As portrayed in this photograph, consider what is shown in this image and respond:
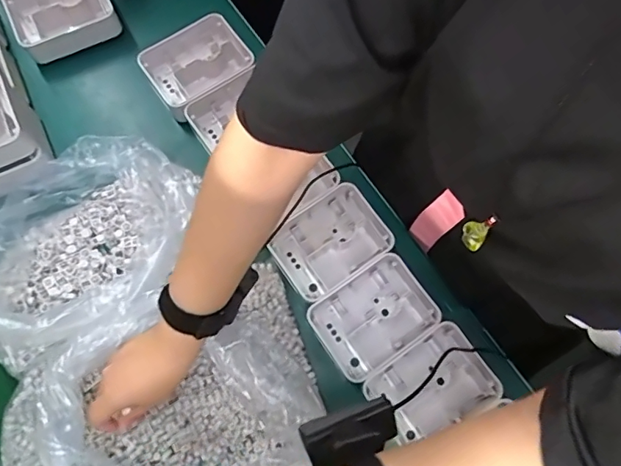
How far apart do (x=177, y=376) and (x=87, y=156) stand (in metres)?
0.29

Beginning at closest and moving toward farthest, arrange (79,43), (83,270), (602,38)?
(602,38) < (83,270) < (79,43)

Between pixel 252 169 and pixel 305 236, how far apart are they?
0.800 ft

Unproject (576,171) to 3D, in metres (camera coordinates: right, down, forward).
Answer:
(0.131, -0.030, 0.236)

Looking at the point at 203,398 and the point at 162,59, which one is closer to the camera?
the point at 203,398

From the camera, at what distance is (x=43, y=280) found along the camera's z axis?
0.55 metres

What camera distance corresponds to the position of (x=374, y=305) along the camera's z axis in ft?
1.87

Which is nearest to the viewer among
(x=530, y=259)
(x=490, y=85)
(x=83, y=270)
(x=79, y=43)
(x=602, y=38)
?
(x=602, y=38)

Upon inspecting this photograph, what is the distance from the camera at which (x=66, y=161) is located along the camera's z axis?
22.02 inches

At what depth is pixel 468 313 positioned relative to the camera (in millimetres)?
571

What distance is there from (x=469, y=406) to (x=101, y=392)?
381 mm

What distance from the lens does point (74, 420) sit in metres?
0.41

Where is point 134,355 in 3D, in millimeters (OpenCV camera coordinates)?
(-163, 113, 443)

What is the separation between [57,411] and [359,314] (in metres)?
0.32

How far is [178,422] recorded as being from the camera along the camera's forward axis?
19.39 inches

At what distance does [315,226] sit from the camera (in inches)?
23.17

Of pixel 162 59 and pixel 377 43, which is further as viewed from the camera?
pixel 162 59

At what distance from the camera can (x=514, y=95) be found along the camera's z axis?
0.793ft

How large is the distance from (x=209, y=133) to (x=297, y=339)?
286 mm

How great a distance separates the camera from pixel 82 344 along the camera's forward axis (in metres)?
0.43

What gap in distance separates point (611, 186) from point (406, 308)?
1.183 ft

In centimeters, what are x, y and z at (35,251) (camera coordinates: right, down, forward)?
(-31.6, 2.1, 55.2)
